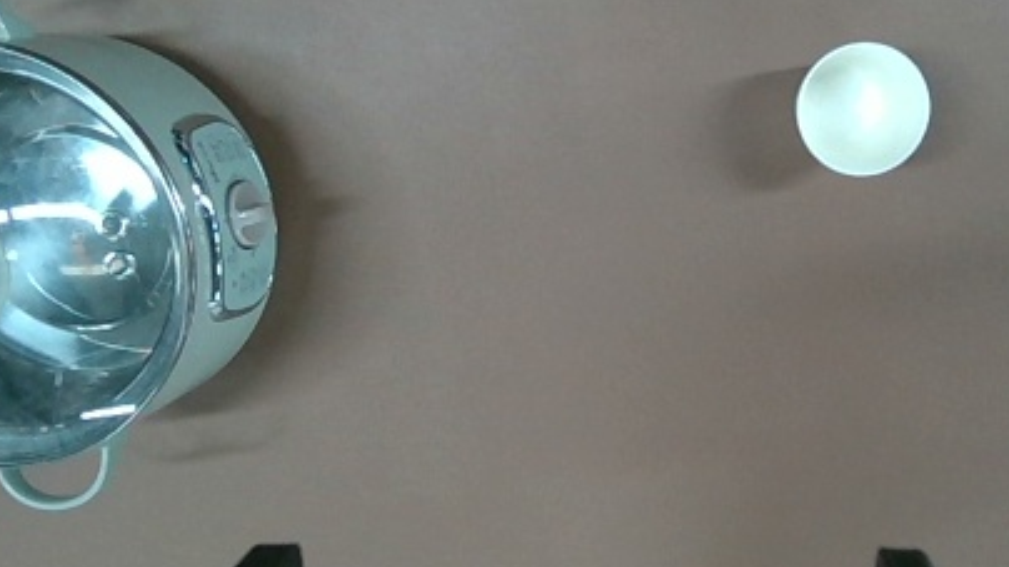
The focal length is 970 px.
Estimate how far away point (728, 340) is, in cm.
67.1
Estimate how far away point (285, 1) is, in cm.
63.6
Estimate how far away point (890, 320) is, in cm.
66.7
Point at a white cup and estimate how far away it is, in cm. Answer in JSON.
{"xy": [867, 93], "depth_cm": 60.5}
